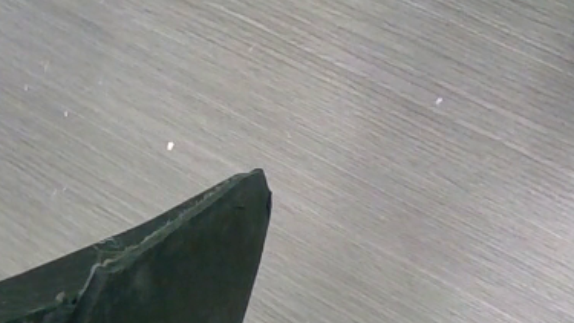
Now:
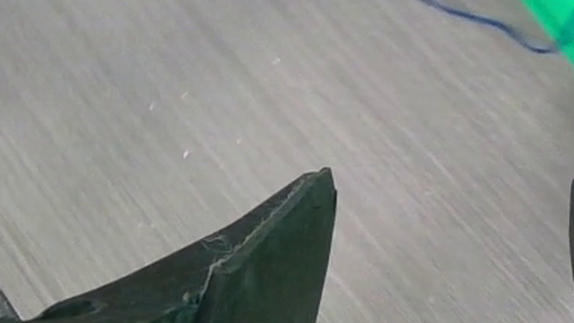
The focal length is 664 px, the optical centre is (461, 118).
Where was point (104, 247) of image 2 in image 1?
[35, 225]
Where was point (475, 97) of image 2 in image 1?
out of view
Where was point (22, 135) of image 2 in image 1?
out of view
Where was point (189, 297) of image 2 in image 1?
on the gripper
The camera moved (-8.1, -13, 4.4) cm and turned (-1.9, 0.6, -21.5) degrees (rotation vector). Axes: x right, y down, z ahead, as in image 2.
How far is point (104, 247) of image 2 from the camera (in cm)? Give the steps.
Same point in image 1: (35, 225)
Lens distortion: small
Without the rotation = (35, 225) rotated by (1.9, -0.6, 21.5) degrees = (20, 38)
Parallax in y = 38 - 247 = -209 px
Pixels from centre = 38 - 118 = -80 px
Depth = (focal length × move down - pixels from centre × move ahead) / parallax = (664 × (-13) - (-80) × 4.4) / (-209) = (-8632 - (-352)) / (-209) = -8280 / (-209) = 39.6 cm
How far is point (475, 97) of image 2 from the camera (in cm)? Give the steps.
Same point in image 1: out of view, so can't triangulate
Depth ≈ 31.5 cm
